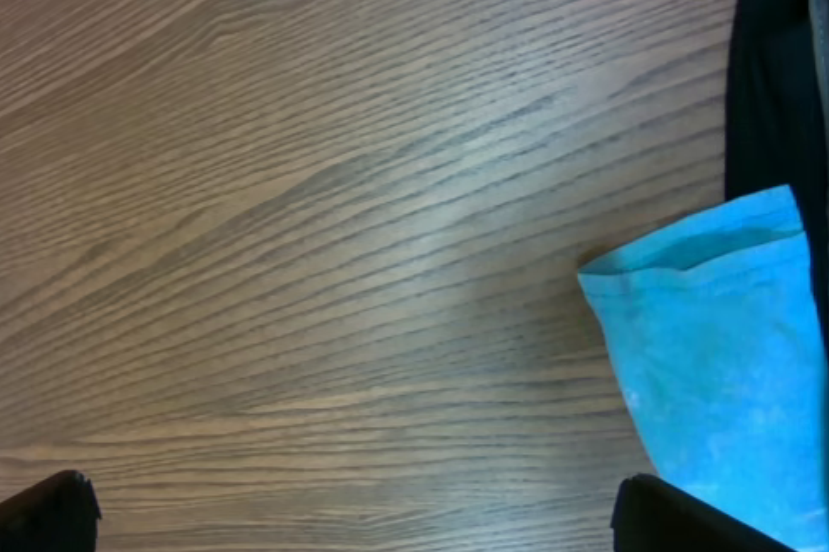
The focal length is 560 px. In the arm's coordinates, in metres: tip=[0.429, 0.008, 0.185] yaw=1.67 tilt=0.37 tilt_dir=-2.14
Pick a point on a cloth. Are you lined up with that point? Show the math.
Cloth: pixel (698, 293)
Going straight down, the gripper lands at: (469, 297)
Gap right in the picture ~ 0.097 m
Gap up in the picture ~ 0.010 m
Picture right, in the arm's axes = (cos(yaw), sin(yaw)) = (cos(1.67), sin(1.67)) = (-0.099, 0.995)
Picture up, in the arm's axes = (-sin(yaw), cos(yaw)) = (-0.995, -0.099)
Move = gap right * picture right + gap up * picture up = 0.097 * (-0.099, 0.995) + 0.010 * (-0.995, -0.099) = (-0.020, 0.096) m
New position = tip + move = (0.429, 0.008) + (-0.020, 0.096) = (0.409, 0.104) m
Distance to move = sqrt((-0.020)**2 + 0.096**2) = 0.098 m
Lined up (within 0.02 m)? 0.098 >= 0.02, so no
